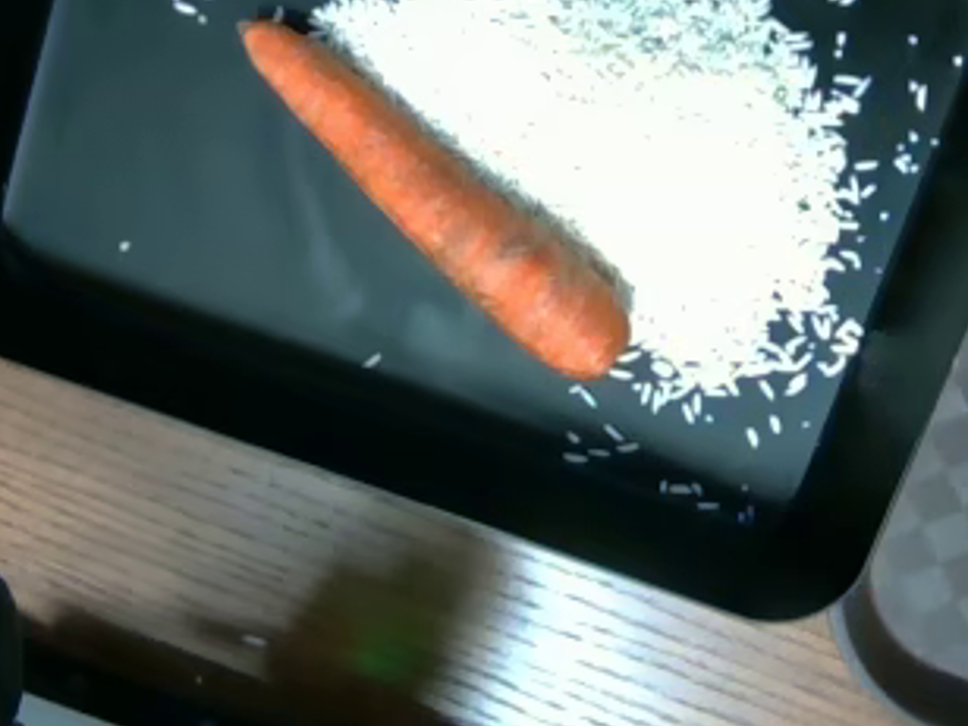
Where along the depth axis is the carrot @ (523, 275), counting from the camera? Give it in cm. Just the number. 26.3
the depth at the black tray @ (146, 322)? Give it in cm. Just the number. 30.3
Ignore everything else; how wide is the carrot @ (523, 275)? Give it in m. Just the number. 0.024
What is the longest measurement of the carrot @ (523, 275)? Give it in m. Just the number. 0.132
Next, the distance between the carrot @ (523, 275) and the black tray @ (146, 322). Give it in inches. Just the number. 4.7
